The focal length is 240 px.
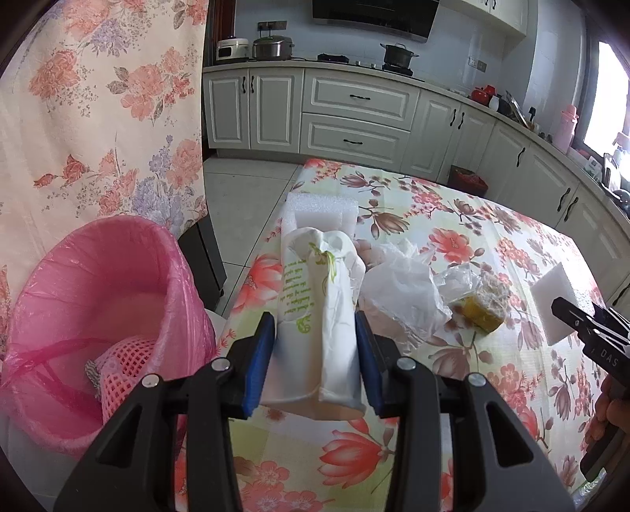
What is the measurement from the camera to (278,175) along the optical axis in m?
1.596

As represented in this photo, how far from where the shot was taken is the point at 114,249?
0.703 ft

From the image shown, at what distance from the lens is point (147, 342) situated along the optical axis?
0.856 feet

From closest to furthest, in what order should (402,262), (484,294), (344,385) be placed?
(344,385), (402,262), (484,294)

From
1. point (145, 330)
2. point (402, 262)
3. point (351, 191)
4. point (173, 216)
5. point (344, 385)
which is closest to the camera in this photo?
point (344, 385)

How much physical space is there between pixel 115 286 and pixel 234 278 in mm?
755

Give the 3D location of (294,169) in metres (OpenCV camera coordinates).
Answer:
(-0.135, -0.650, 1.667)

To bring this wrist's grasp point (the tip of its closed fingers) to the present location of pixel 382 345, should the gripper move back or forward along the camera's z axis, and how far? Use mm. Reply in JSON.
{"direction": "back", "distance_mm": 41}

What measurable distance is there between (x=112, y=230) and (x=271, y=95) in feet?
5.116

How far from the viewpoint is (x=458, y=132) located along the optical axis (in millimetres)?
1257

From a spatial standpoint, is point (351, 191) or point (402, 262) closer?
point (402, 262)

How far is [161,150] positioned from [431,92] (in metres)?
1.518

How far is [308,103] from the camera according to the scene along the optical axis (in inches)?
53.28

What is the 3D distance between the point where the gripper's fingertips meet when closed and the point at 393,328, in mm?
78

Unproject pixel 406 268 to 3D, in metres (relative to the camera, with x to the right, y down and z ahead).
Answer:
(0.077, 0.007, 0.189)

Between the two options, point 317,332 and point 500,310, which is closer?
point 317,332

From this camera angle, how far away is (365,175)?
0.425 meters

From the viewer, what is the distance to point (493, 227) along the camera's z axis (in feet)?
1.184

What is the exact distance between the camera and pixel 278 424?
158 mm

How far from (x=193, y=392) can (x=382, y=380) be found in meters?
0.062

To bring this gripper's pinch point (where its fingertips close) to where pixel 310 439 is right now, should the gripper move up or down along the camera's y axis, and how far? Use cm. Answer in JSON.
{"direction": "down", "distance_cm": 10.6}

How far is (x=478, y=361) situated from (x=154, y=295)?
0.401 m

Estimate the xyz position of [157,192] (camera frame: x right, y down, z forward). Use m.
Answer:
(-0.324, -0.140, 0.417)

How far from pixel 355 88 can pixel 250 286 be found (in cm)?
150.4

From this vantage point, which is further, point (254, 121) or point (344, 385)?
point (254, 121)

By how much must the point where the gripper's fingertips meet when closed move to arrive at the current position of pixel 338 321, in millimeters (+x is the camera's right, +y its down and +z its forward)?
(11, -8, -27)

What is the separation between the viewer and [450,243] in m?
0.316
